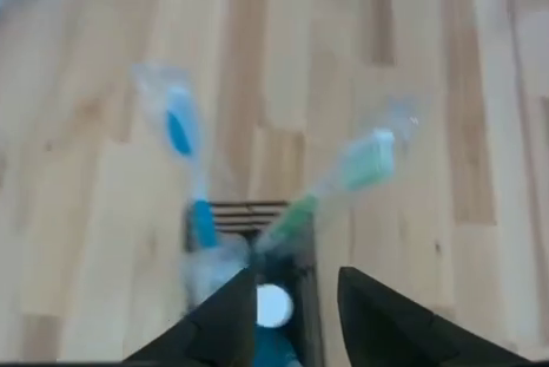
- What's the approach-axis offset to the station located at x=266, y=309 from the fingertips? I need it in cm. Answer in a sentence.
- Along where the gripper points, the separation between its tips and the station located at x=266, y=309 is 7.8 cm.
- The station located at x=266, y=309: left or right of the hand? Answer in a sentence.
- The station located at x=266, y=309 is positioned to the gripper's left.
